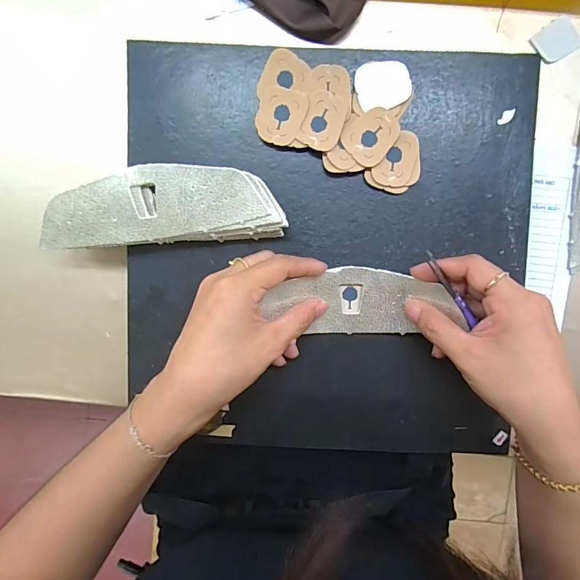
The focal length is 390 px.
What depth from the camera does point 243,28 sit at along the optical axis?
30.2 cm

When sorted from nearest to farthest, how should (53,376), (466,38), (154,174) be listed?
(154,174), (466,38), (53,376)

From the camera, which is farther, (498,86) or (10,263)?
(10,263)

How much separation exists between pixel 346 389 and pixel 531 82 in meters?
0.264

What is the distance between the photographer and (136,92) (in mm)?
289

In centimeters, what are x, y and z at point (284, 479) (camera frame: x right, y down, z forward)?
(-0.5, 16.5, 34.3)

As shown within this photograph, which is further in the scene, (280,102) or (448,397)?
(448,397)

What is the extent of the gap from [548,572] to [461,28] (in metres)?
0.395

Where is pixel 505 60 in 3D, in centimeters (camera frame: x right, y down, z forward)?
(15.4, -16.4, 28.1)

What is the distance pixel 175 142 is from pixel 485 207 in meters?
0.235

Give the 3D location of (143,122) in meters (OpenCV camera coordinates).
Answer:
(-0.108, -0.125, 0.292)

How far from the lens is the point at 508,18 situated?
299 millimetres

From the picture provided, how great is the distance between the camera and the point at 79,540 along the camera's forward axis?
25.9 centimetres

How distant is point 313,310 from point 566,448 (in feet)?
0.563

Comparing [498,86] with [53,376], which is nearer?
[498,86]

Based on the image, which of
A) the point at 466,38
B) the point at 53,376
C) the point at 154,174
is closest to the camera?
the point at 154,174

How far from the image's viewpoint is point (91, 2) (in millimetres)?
298

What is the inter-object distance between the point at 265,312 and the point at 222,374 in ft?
0.209

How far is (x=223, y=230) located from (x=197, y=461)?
232mm

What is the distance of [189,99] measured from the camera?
11.41 inches

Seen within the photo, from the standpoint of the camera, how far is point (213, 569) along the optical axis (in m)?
0.215

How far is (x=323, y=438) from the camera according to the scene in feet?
1.050

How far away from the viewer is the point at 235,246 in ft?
0.993
